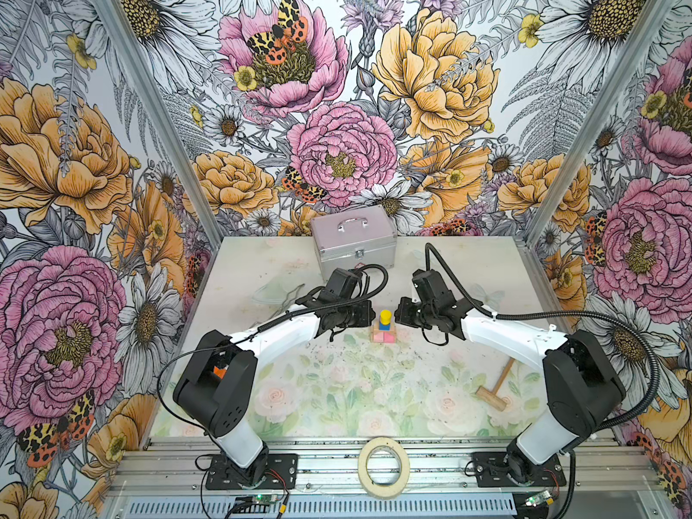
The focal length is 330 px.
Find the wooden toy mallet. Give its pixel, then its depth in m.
(490, 398), 0.840 m
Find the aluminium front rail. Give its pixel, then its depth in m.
(334, 483), 0.744 m
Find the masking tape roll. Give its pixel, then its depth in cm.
(366, 479), 71.6 cm
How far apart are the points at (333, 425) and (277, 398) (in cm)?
16.4
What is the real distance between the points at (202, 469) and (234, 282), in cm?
54.8
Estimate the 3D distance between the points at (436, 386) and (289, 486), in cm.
42.9
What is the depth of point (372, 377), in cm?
90.0
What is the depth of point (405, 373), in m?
0.907
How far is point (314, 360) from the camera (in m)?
0.931
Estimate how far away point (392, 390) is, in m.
0.879
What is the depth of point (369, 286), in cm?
75.3
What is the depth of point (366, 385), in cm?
88.6
